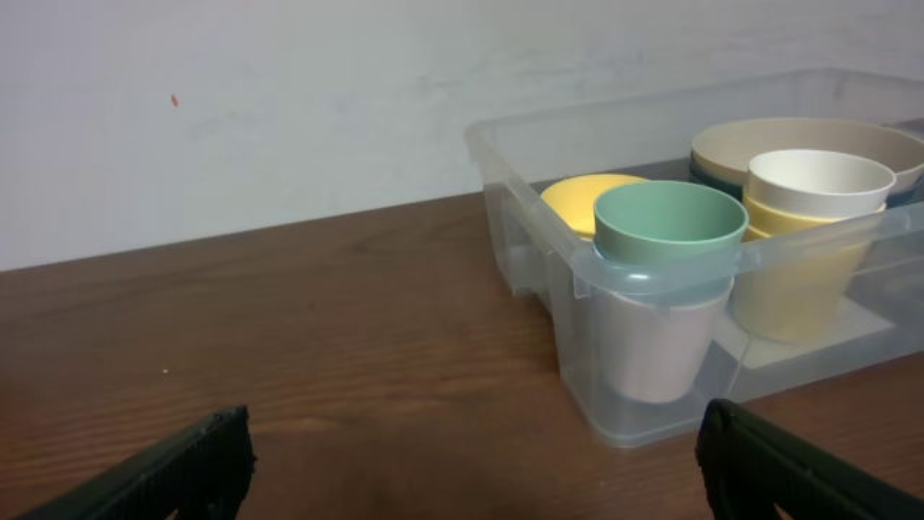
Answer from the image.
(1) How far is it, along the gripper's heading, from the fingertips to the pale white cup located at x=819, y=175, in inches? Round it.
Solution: 9 inches
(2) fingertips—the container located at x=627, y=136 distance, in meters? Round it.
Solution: 0.41 meters
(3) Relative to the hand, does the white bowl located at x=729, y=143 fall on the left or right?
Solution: right
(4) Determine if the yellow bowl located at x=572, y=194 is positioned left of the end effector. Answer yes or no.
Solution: no
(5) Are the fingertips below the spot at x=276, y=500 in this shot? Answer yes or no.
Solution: no
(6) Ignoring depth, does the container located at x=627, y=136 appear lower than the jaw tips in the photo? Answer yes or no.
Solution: no
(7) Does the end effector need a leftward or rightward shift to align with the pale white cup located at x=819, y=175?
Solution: right
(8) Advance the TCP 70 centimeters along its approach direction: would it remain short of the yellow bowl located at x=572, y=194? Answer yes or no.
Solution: no
